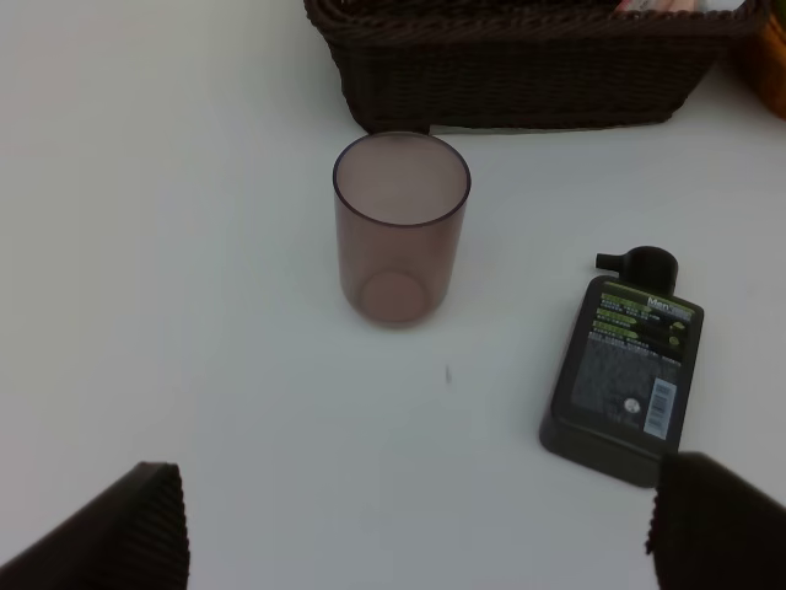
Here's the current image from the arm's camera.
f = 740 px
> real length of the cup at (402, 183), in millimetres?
Approximately 108 mm.
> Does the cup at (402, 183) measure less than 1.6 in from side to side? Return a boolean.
false
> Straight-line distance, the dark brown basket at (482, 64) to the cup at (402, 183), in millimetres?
The distance is about 113 mm.
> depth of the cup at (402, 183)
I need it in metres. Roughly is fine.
That's 0.41 m.
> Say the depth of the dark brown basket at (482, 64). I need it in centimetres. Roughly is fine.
Depth: 47 cm.
